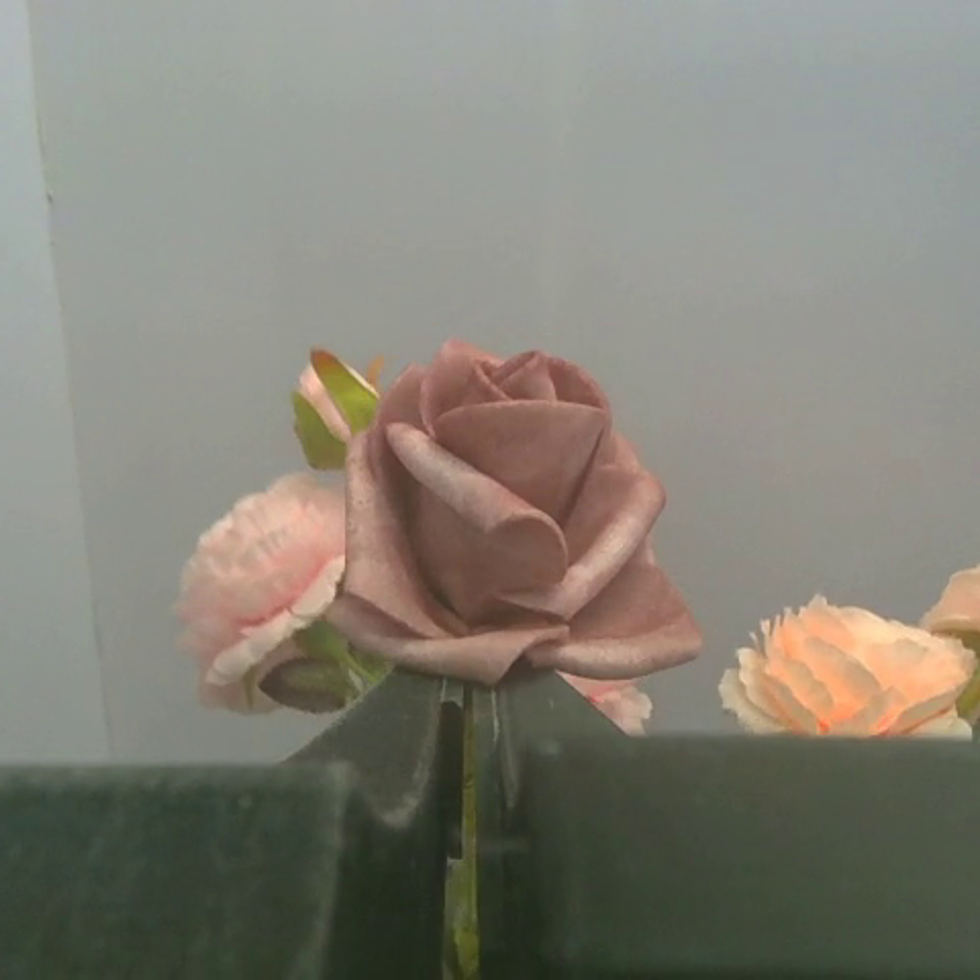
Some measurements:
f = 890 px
The green stem near [970, 699] is fixed in place. Closer to the camera or farther from it: which way does the bouquet near [442, 556] have to go to reach it?

farther

Direction check: does moving the green stem near [970, 699] to the bouquet near [442, 556] mean going left or right in the image?

left

The pink rose near [503, 572] is fixed in place. Closer to the camera or farther from it: which way does the green stem near [970, 699] have to go to reach it?

closer

